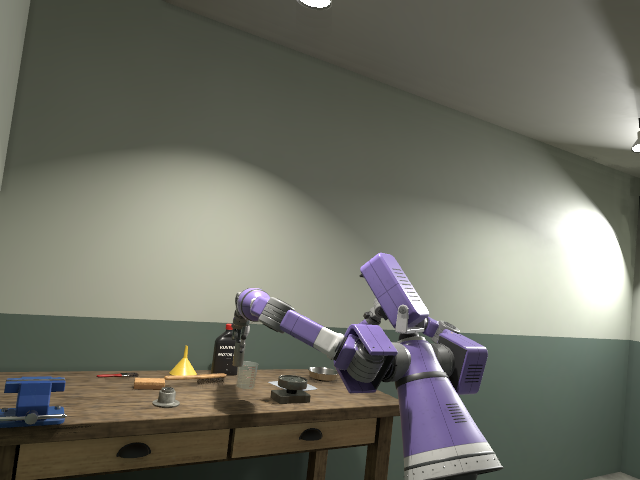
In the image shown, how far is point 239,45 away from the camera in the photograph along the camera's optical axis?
2258 mm

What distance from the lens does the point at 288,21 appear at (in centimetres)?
213.5

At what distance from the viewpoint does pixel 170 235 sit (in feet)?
6.88

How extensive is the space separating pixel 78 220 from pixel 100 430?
2.933 feet

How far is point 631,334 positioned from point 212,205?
376.6cm

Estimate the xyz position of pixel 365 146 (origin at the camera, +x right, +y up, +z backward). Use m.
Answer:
(0.254, 0.523, -2.630)

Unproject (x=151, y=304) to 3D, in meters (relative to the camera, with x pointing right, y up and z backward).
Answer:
(-0.737, -0.282, -2.057)

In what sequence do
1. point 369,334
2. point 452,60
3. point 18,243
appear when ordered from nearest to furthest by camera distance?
point 369,334, point 18,243, point 452,60

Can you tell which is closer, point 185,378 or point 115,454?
point 115,454

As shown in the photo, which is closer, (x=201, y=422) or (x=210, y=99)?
(x=201, y=422)

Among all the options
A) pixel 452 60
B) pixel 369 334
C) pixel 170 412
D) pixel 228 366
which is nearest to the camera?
pixel 369 334

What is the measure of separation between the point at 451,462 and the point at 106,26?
6.760ft

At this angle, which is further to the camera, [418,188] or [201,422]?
[418,188]

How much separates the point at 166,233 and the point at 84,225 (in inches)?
12.90

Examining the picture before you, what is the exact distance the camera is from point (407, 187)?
2783 millimetres

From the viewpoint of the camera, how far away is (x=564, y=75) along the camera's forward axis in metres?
2.36

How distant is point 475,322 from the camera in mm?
3072

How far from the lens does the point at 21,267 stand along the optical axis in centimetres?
181.6

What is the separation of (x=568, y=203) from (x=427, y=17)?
88.64 inches

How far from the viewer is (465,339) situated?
1.62 meters

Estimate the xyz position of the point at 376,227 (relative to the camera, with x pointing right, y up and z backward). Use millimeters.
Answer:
(321, 71, -2669)

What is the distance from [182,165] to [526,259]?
2454 millimetres

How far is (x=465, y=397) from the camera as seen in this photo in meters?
3.03
